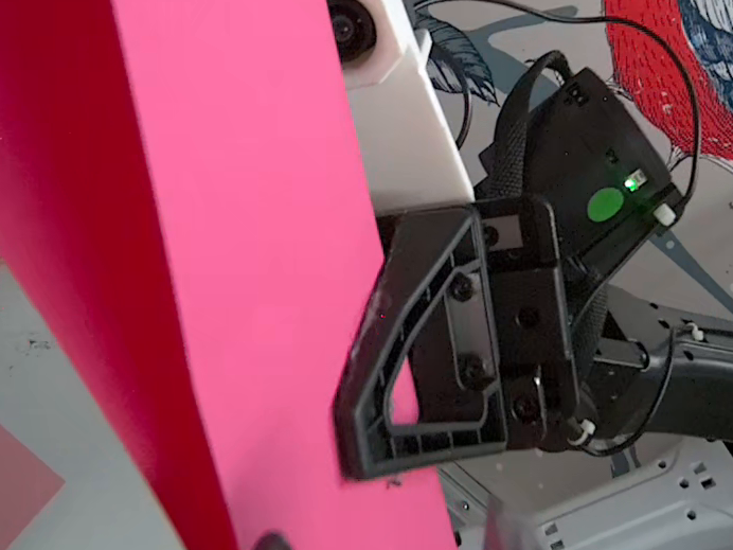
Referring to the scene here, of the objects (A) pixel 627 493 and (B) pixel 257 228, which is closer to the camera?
(B) pixel 257 228

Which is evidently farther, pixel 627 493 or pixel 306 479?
pixel 627 493

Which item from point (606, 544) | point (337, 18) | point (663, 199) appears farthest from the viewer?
point (606, 544)

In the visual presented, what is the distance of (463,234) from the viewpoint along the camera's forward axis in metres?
0.196

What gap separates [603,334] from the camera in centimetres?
34.4

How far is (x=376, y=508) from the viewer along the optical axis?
163mm

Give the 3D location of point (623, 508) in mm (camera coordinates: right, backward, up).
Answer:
(163, -474, -133)

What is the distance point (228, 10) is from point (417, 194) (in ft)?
0.400

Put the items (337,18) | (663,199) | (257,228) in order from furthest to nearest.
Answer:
(663,199) > (337,18) > (257,228)

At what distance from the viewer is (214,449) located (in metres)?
0.111

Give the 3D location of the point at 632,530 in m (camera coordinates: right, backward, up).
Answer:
(0.165, -0.466, -0.143)

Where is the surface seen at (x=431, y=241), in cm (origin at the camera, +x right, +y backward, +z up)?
(1.8, -19.0, 0.9)

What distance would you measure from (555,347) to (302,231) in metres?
0.104

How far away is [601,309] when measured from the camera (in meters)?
0.319

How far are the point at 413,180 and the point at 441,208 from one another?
1.9 cm

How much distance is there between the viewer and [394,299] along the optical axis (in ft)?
0.567

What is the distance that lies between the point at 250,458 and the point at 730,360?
1.048ft

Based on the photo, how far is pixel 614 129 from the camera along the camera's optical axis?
0.274 m

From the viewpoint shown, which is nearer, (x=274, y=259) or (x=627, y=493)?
(x=274, y=259)

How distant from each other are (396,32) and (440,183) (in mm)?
47

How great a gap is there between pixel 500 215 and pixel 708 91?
1.724 ft

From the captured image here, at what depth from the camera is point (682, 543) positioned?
18.03 inches

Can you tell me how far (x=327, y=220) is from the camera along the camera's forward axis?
14.8 cm
